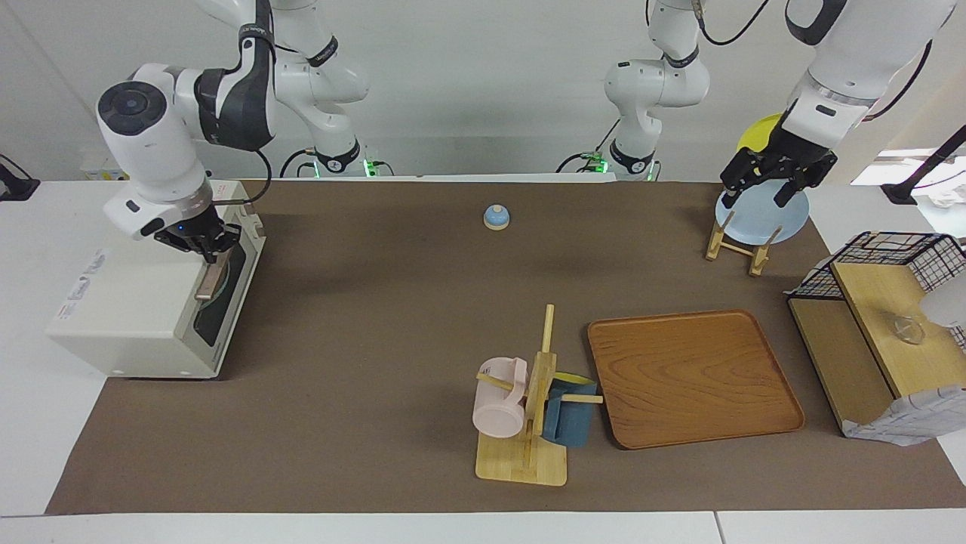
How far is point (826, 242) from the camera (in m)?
1.149
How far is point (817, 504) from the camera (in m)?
0.804
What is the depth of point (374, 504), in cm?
78.7
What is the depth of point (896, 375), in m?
0.777
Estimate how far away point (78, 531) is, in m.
0.758
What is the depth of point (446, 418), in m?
0.877
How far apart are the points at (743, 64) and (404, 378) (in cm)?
163.9
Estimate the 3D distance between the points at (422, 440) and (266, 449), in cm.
28.0
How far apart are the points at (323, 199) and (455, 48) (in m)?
0.761
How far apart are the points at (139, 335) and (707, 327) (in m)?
1.061
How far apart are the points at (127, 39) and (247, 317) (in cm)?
118.9
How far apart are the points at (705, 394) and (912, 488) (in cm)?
36.9
